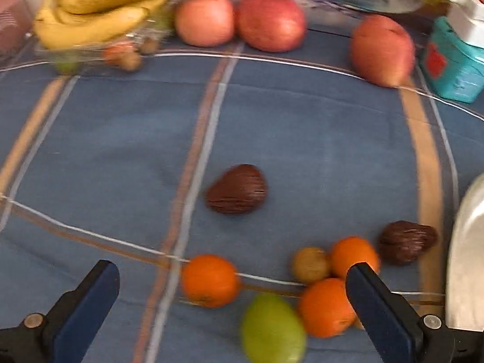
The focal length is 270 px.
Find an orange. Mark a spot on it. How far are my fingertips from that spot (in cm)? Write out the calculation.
Where the fingertips would meet: pixel (229, 252), depth ≈ 13.1 cm
Orange: pixel (210, 281), depth ≈ 15.6 cm
Ahead = object depth - fingertip depth = 15.6 - 13.1 = 2.5 cm
Right of the fingertips ≈ -1.1 cm
Down from the fingertips ≈ 2.5 cm
Straight-line distance = √(ahead² + right² + down²) = √(2.5² + (-1.1)² + 2.5²) = 3.7 cm
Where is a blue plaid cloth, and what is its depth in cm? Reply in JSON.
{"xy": [93, 145], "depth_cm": 24.2}
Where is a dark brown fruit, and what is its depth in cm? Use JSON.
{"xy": [408, 242], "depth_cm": 15.8}
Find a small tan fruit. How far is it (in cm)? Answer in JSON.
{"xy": [310, 264], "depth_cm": 16.6}
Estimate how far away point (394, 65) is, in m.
0.221
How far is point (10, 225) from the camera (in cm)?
20.7
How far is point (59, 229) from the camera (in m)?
0.205
